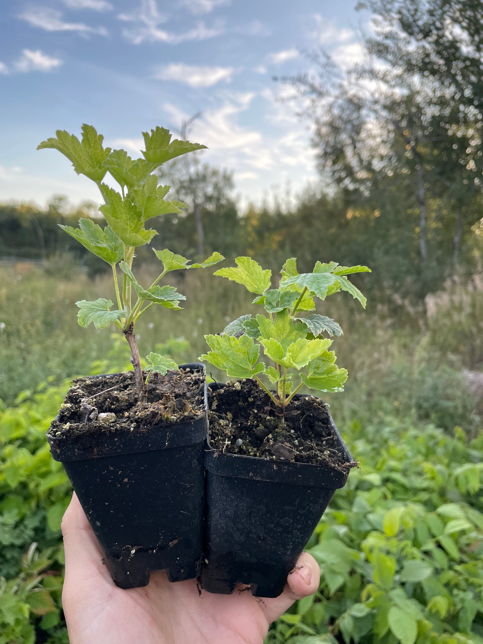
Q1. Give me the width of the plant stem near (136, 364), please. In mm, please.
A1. ~5 mm.

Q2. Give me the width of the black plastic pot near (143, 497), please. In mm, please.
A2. ~87 mm.

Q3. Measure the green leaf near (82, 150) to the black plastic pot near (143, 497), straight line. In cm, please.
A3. ~18.7 cm.

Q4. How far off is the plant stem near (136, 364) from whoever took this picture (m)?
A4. ~0.253 m.

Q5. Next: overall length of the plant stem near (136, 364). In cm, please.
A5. ~4.3 cm.

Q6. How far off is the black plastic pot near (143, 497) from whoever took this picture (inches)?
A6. ~9.9 in.

